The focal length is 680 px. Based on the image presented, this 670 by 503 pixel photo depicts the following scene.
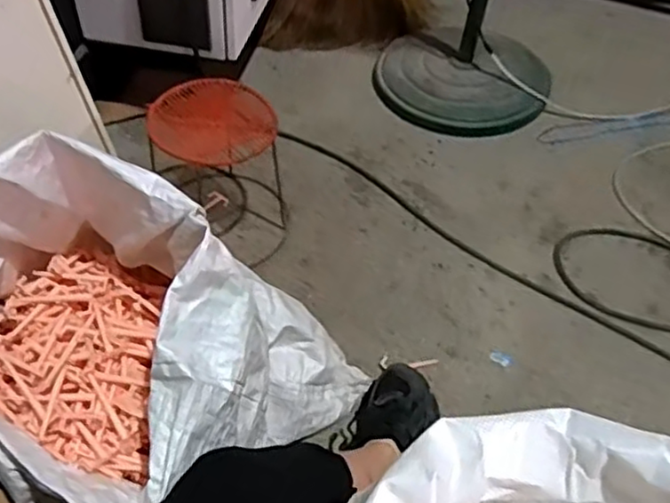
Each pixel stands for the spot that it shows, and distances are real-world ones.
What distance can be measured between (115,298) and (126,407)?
0.531 feet

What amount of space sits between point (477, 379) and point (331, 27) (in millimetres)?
1017

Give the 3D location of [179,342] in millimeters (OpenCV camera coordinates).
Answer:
(-164, 97, 707)

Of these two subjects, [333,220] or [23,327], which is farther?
[333,220]

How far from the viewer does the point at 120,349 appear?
82.5 centimetres

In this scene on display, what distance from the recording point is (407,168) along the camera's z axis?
4.876 ft

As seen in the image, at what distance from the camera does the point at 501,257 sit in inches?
53.16

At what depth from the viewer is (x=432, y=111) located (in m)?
1.560

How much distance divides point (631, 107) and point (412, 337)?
83.9 centimetres

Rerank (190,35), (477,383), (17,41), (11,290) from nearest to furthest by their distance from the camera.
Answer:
(11,290) < (17,41) < (477,383) < (190,35)

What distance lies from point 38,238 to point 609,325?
37.60 inches

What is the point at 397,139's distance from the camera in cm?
154.3

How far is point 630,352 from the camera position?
121.2cm

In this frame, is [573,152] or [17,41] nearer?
[17,41]

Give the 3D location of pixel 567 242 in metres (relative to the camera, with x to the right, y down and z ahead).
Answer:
(0.452, -0.017, 1.408)

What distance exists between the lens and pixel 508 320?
1.249 metres

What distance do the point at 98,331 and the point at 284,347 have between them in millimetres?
314

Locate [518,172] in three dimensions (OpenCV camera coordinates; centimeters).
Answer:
(38.0, -16.4, 149.6)

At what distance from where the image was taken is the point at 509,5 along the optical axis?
1.874 meters

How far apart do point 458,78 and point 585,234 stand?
0.452 metres

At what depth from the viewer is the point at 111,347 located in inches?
32.38

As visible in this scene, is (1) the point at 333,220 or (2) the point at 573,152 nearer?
(1) the point at 333,220

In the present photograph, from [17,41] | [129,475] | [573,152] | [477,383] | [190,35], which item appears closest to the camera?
[129,475]
